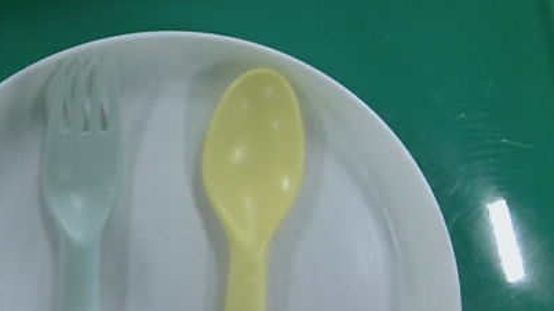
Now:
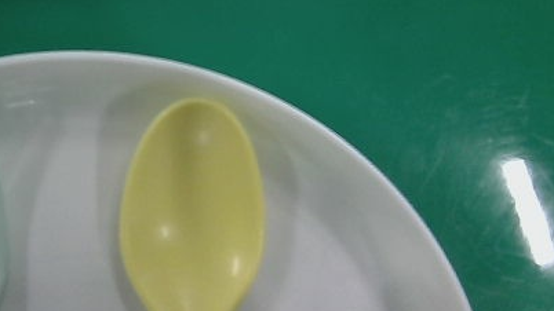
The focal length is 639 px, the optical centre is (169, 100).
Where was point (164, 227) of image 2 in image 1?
[236, 155]
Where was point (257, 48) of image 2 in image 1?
[301, 40]
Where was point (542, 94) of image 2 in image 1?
[502, 84]
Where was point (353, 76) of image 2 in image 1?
[368, 63]
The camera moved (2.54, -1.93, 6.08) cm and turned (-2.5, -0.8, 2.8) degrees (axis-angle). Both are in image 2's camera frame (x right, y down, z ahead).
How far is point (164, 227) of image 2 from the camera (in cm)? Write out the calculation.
Match in image 1: (236, 155)
Lens distortion: small
Corrected for the turn = (236, 155) rotated by (2.5, 0.8, -2.8) degrees = (247, 124)
Shift in y = 124 − 227 = -103 px
Pixels from centre = 124 − 100 = 24 px
Depth = (focal length × move down − pixels from centre × move ahead) ÷ shift = (639 × (-1.93) − 24 × 6.08) ÷ (-103) = (-1233.27 − 145.92) ÷ (-103) = -1379.19 ÷ (-103) = 13.4 cm
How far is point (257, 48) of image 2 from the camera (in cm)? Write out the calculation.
Match in image 1: (301, 40)
Lens distortion: small
Corrected for the turn = (301, 40) rotated by (2.5, 0.8, -2.8) degrees = (307, 5)
Shift in x = 307 − 257 = 50 px
Pixels from centre = 307 − 169 = 138 px
Depth = (focal length × move right − pixels from centre × move ahead) ÷ shift = (639 × 2.54 − 138 × 6.08) ÷ 50 = (1623.06 − 839.04) ÷ 50 = 784.02 ÷ 50 = 15.7 cm
